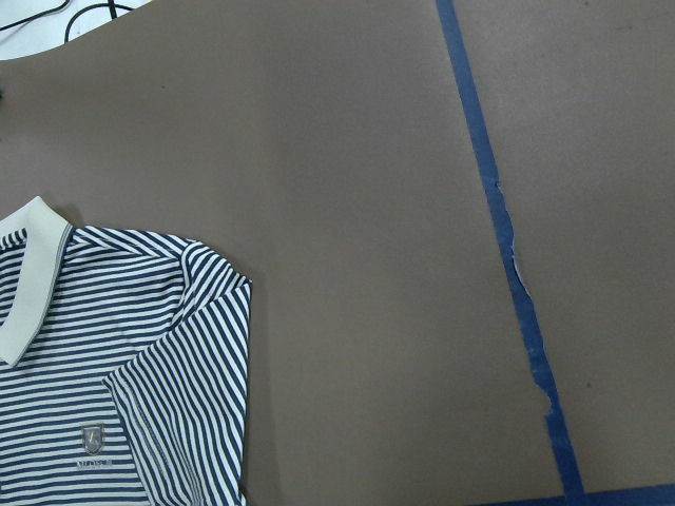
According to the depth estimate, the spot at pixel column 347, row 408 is 0.297 m from the camera.
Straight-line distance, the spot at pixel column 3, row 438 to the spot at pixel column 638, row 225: 0.460 m.
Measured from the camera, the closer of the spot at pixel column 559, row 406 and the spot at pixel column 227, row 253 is the spot at pixel column 559, row 406.
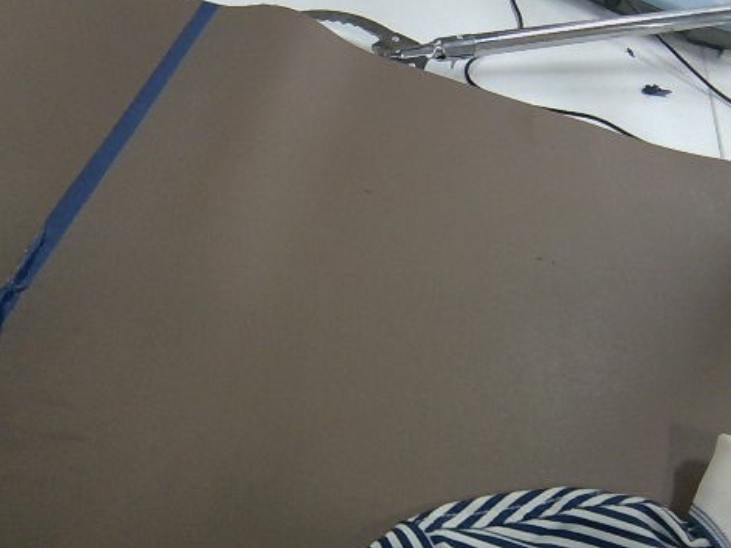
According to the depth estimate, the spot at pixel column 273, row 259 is 0.317 m from the camera.
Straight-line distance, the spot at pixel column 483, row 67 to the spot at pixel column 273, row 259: 0.407 m.
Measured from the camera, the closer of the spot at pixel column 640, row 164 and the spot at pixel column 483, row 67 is the spot at pixel column 640, row 164.
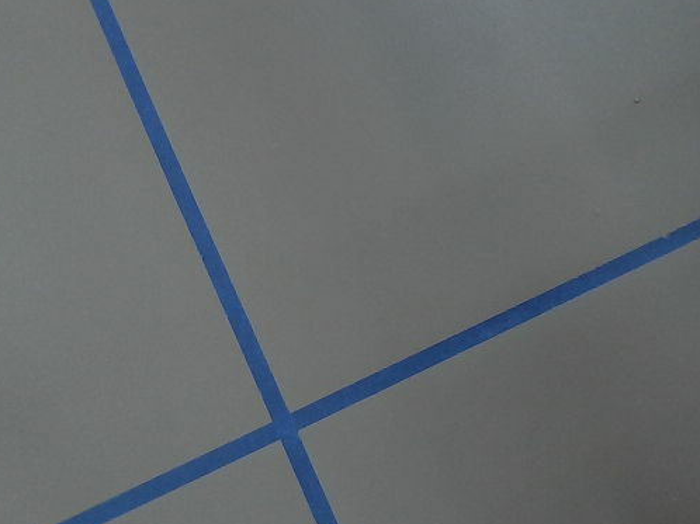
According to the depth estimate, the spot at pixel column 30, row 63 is 0.373 m from the camera.
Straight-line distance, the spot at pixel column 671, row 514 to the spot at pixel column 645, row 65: 0.250 m.
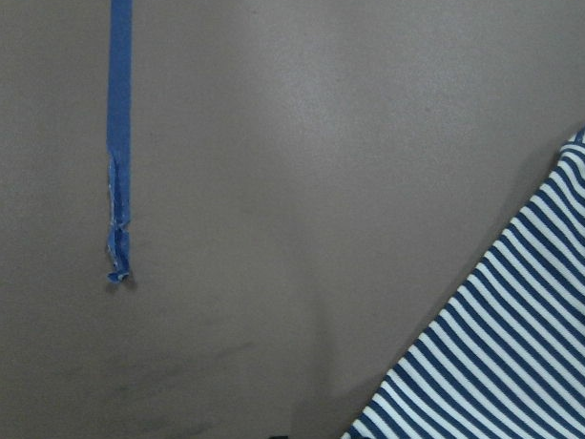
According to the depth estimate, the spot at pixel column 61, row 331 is 0.167 m from the camera.
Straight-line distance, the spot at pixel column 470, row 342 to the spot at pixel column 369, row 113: 0.105 m.
